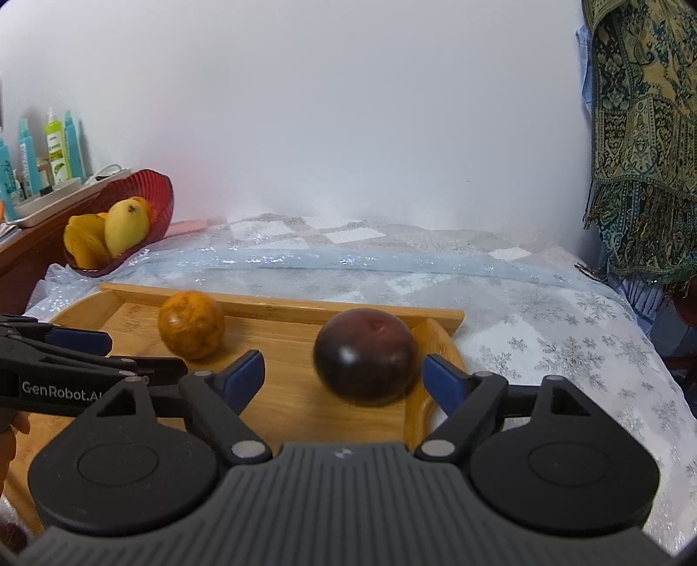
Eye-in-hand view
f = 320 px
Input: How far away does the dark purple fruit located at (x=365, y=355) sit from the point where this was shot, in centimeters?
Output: The camera is 17.6cm from the dark purple fruit located at (x=365, y=355).
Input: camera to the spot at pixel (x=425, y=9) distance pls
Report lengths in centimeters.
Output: Approximately 37.2cm.
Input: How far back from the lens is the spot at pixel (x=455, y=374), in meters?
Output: Roughly 0.110m from the viewpoint.
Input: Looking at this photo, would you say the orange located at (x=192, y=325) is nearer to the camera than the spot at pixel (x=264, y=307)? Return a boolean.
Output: True
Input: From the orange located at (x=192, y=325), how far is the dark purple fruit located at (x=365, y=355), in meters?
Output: Close to 0.123m.
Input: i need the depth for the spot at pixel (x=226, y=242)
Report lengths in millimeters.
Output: 451mm, roughly.
